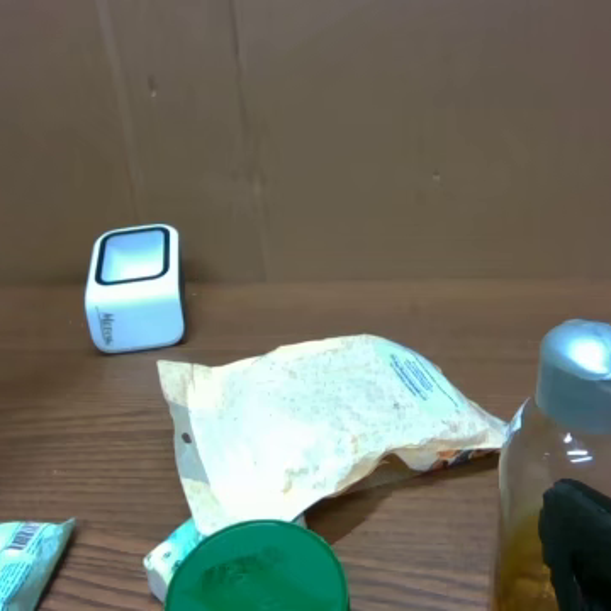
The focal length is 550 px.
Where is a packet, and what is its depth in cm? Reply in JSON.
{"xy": [296, 416], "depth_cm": 33.9}
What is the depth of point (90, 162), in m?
0.64
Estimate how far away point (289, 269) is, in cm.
64.4
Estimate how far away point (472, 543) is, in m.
0.30
